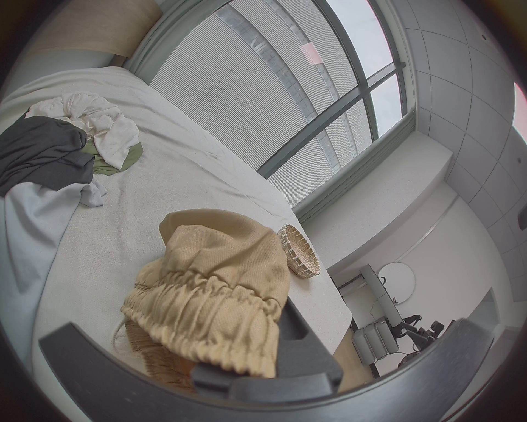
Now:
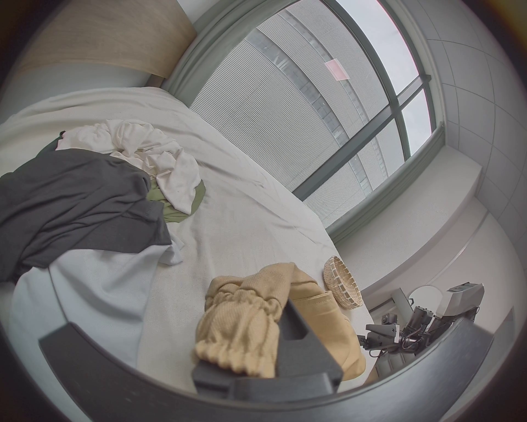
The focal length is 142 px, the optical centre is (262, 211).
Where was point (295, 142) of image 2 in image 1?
[258, 118]
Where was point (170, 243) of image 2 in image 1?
[88, 182]
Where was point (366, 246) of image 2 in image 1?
[333, 224]
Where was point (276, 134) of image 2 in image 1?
[238, 109]
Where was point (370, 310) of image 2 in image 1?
[340, 286]
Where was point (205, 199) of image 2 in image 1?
[141, 159]
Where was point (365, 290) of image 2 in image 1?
[333, 267]
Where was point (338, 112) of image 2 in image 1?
[304, 89]
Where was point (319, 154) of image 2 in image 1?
[283, 131]
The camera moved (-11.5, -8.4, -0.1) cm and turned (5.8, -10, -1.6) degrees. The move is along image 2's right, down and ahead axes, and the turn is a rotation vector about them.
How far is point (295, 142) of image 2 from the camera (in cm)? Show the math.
In image 1: (258, 118)
Lens distortion: too large to triangulate
Depth ≈ 123.3 cm
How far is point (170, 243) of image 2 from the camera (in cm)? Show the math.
In image 1: (88, 182)
Lens distortion: too large to triangulate
Depth ≈ 18.2 cm
